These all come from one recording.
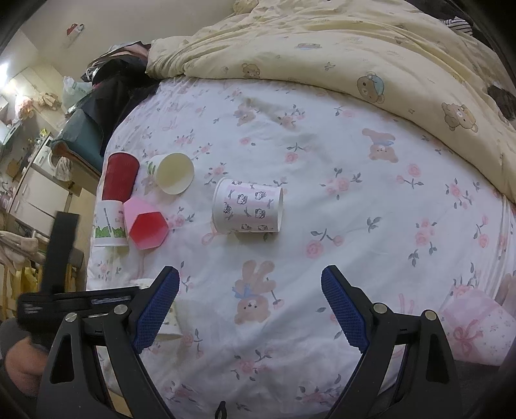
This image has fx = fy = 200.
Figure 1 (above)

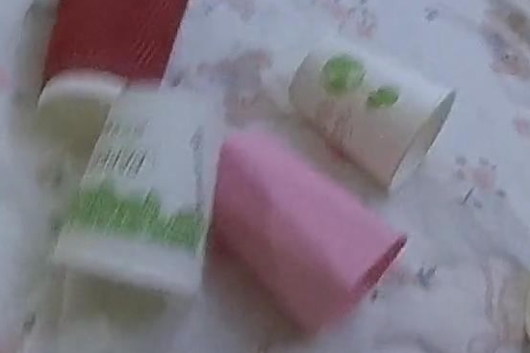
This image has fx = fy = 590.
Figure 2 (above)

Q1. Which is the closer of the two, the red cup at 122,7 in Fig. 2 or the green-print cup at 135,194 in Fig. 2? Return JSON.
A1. {"value": "green-print cup"}

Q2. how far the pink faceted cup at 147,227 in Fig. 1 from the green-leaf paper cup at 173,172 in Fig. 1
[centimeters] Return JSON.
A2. {"value_cm": 9.9}

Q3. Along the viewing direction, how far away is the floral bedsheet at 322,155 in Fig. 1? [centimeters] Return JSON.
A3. {"value_cm": 26.1}

